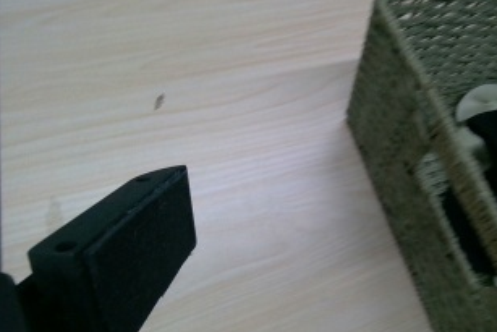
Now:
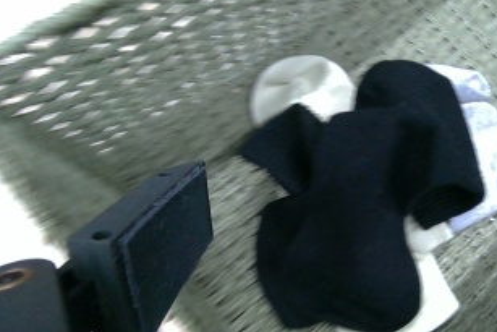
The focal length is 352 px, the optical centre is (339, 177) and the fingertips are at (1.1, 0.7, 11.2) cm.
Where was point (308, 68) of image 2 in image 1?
out of view
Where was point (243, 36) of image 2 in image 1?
[478, 55]
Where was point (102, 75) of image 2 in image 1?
[416, 36]
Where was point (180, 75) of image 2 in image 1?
[435, 64]
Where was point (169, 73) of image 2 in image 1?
[433, 58]
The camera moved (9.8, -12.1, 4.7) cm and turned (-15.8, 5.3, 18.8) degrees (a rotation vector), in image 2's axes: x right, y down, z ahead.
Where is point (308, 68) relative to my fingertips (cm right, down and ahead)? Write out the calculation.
In image 1: out of view, so can't triangulate
Estimated depth ≈ 24.4 cm
Right of the camera = (x − centre x) × depth / focal length = (308 − 339) × 24.4 / 352 = -2.1 cm
Down from the camera = (y − centre y) × depth / focal length = (68 − 177) × 24.4 / 352 = -7.6 cm
From the fingertips = (right, down, depth) − fingertips = (-2.1, -7.6, 24.4) − (1.1, 0.7, 11.2) = (-3.2, -8.3, 13.2) cm
If I closed now, would that point be between the fingertips? no
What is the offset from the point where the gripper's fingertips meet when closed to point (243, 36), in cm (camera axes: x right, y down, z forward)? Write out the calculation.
In image 1: (478, 55)
Lens distortion: small
Without the rotation = (478, 55) rotated by (15.8, -5.3, -18.8) degrees = (392, -103)
Shift in x = 392 − 243 = 149 px
Pixels from centre = 392 − 339 = 53 px
Depth = (focal length × move right − pixels from centre × move ahead) / shift = (352 × 9.8 − 53 × 4.7) / 149 = (3449.6 − 249.1) / 149 = 3200.5 / 149 = 21.5 cm
Right of the camera = (x − centre x) × depth / focal length = (243 − 339) × 21.5 / 352 = -5.9 cm
Down from the camera = (y − centre y) × depth / focal length = (36 − 177) × 21.5 / 352 = -8.6 cm
From the fingertips = (right, down, depth) − fingertips = (-5.9, -8.6, 21.5) − (1.1, 0.7, 11.2) = (-7.0, -9.3, 10.3) cm
If I closed now, would that point be between the fingertips? no
